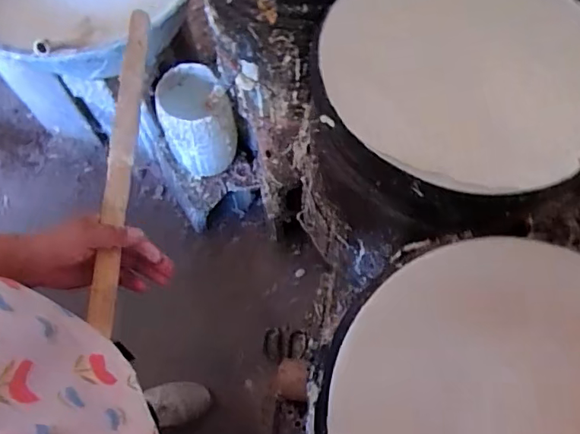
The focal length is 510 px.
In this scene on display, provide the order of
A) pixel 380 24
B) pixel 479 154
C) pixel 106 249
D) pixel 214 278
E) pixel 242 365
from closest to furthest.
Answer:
pixel 106 249 → pixel 380 24 → pixel 479 154 → pixel 242 365 → pixel 214 278

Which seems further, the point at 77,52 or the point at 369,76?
the point at 77,52

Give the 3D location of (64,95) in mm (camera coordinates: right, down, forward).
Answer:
(-629, -340, 1418)

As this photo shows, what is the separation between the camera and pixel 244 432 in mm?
1288

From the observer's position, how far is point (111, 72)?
1110 millimetres

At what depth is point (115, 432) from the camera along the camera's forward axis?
0.414 metres

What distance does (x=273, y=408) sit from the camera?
50.71 inches

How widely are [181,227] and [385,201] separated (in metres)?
0.994

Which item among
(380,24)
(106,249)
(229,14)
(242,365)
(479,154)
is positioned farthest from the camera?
(242,365)

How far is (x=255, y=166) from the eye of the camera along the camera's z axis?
137.0 cm

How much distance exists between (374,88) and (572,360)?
485 mm

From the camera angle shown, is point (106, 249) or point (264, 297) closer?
point (106, 249)

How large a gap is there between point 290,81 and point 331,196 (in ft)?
1.123

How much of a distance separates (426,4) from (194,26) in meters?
1.353

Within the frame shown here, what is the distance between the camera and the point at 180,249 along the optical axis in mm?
1534

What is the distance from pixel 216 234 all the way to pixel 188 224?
0.091 metres

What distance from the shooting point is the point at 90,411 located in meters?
0.398

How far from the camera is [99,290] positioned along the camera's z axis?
1.713ft

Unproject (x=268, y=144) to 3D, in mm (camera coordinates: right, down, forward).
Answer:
(-51, -174, 1223)

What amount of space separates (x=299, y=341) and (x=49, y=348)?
3.254 ft

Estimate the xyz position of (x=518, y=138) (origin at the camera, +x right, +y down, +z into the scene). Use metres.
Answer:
(0.356, -0.123, 0.794)

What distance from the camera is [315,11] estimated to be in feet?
2.704

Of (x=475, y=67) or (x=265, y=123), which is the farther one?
(x=265, y=123)
